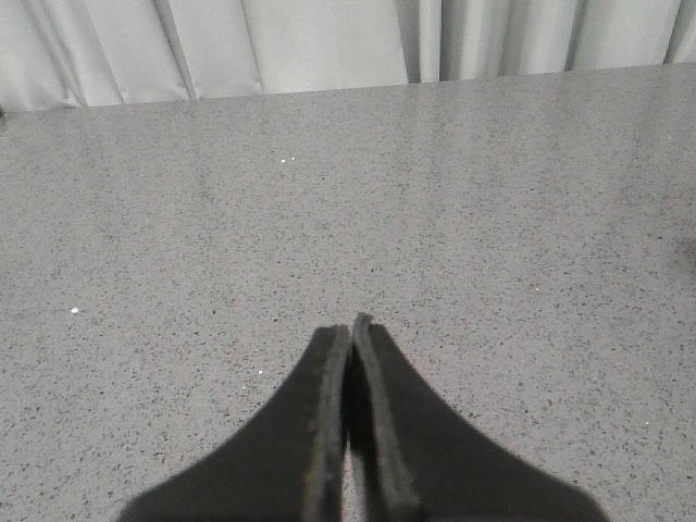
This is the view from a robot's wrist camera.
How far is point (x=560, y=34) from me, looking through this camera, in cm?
That's 70.9cm.
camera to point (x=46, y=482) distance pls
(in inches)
Approximately 12.0in.
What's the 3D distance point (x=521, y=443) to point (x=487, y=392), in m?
Best guess: 0.037m.
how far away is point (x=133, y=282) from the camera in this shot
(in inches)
The depth is 17.1in.
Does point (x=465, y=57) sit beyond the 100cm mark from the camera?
nope
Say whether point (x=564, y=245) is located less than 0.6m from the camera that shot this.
yep
